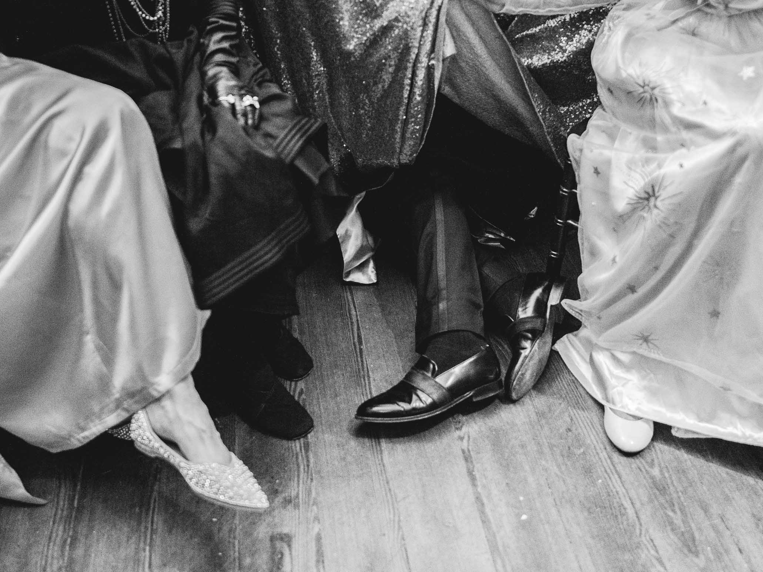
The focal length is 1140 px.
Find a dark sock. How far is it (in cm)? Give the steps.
Position in the image: (452, 347)
Edge pixels: (425, 355), (484, 340)
Apparent size = √((484 - 425)² + (355 - 340)²) = 61 px
Real size ≈ 9.5 cm
Distance from the camera = focal length × real size / apparent size = 1140 × 9.5 / 61 = 177.5 cm
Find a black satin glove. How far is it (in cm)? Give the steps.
Position in the image: (231, 94)
Edge pixels: (204, 66), (257, 125)
Apparent size = √((257 - 204)² + (125 - 66)²) = 79 px
Real size ≈ 11.6 cm
Distance from the camera = focal length × real size / apparent size = 1140 × 11.6 / 79 = 167.4 cm
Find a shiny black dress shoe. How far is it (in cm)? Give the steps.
Position in the image: (436, 389)
Edge pixels: (354, 417), (499, 369)
Apparent size = √((499 - 354)² + (417 - 369)²) = 153 px
Real size ≈ 23.4 cm
Distance from the camera = focal length × real size / apparent size = 1140 × 23.4 / 153 = 174.4 cm
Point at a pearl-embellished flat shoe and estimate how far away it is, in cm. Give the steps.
Position in the image: (199, 474)
Edge pixels: (110, 430), (267, 505)
Apparent size = √((267 - 110)² + (505 - 430)²) = 174 px
Real size ≈ 24.0 cm
Distance from the camera = focal length × real size / apparent size = 1140 × 24.0 / 174 = 157.2 cm
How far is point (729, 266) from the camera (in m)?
1.655
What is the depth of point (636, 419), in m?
1.748
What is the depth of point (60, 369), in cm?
153.5
